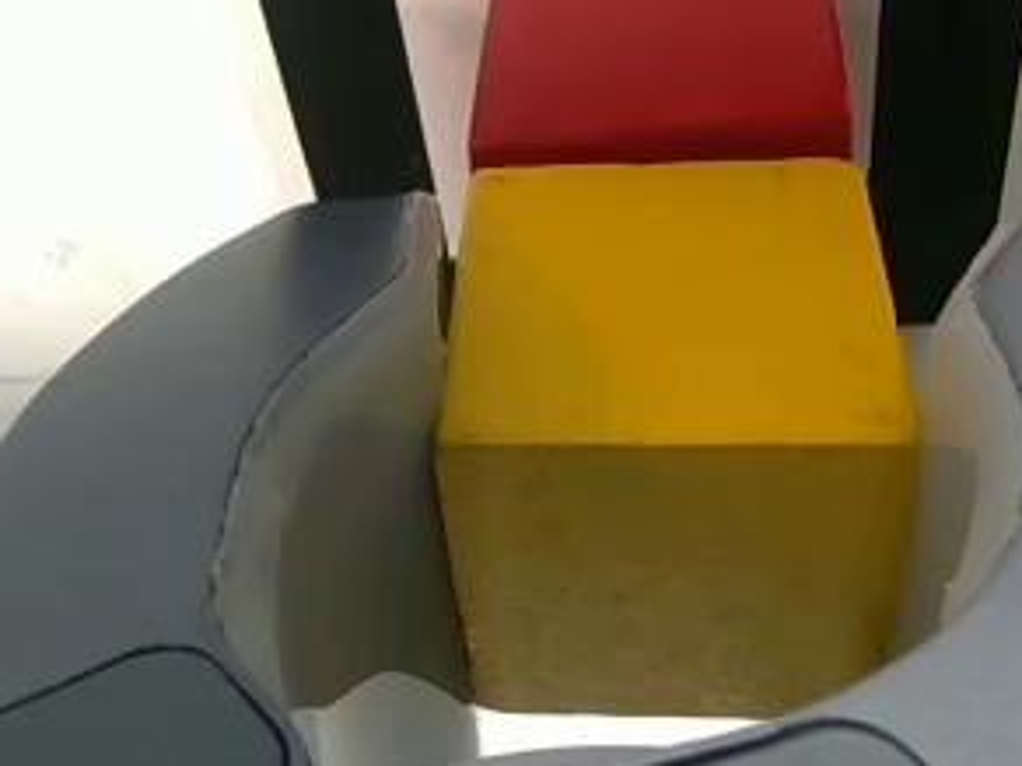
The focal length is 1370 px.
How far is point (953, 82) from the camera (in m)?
0.178
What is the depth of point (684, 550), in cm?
11.5
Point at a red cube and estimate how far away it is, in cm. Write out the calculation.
Pixel: (645, 54)
Edges: (485, 54), (838, 44)
Span in pixels = √((838 − 485)² + (54 − 44)²) = 353 px
True span ≈ 3.9 cm
Depth = focal length × true span ÷ span in pixels = 1370 × 3.9 ÷ 353 = 15.1 cm
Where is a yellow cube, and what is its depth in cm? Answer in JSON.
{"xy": [677, 449], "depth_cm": 10.8}
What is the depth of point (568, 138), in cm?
14.2
